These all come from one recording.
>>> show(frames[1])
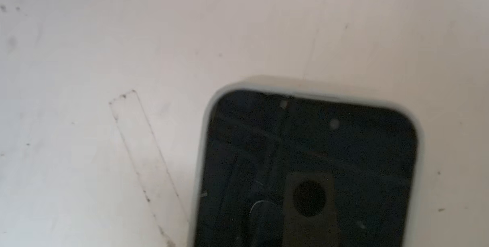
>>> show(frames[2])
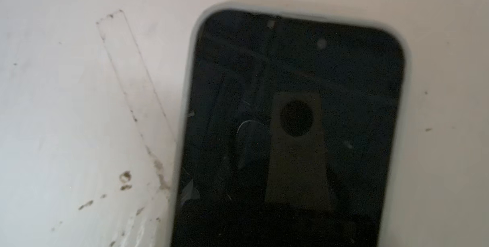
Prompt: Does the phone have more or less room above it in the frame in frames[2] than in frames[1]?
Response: Less.

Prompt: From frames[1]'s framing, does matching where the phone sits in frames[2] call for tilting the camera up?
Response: No.

